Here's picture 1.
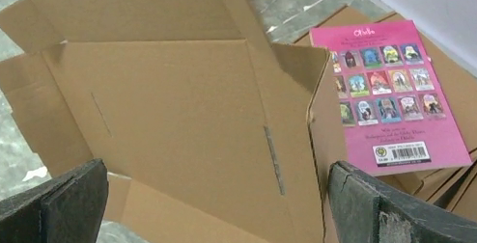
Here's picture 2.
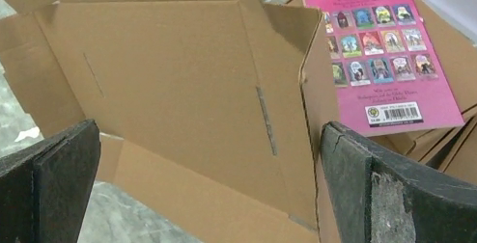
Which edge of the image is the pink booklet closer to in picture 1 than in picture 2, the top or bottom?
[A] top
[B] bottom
[B]
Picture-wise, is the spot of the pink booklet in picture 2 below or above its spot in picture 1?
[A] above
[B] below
[A]
